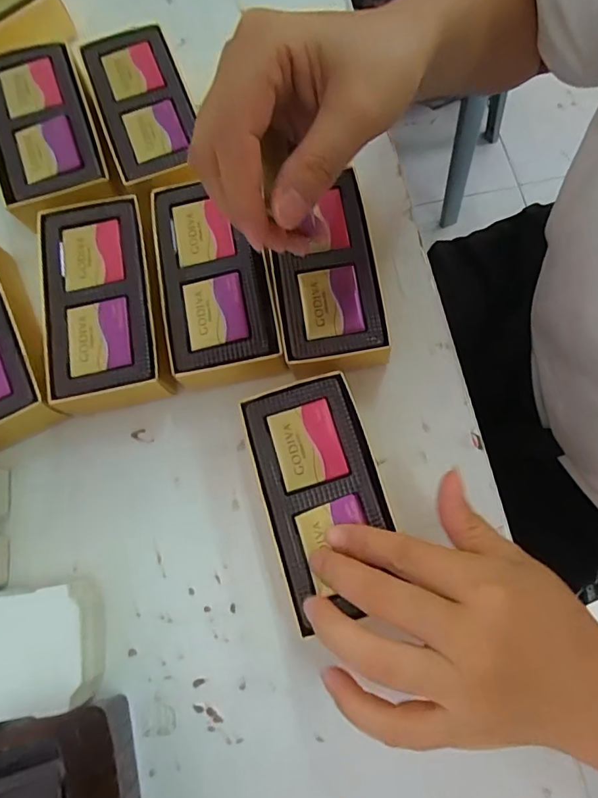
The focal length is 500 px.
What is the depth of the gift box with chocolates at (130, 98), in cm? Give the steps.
Endpoints: (119, 32), (172, 182)
Real size ≈ 10.3 cm
Apparent size = √((172 − 119)² + (182 − 32)²) = 159 px
Depth = focal length × real size ÷ apparent size = 500 × 10.3 ÷ 159 = 32.4 cm
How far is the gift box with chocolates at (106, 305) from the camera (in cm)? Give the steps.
Endpoints: (74, 206), (114, 408)
Real size ≈ 11.6 cm
Apparent size = √((114 − 74)² + (408 − 206)²) = 206 px
Depth = focal length × real size ÷ apparent size = 500 × 11.6 ÷ 206 = 28.2 cm
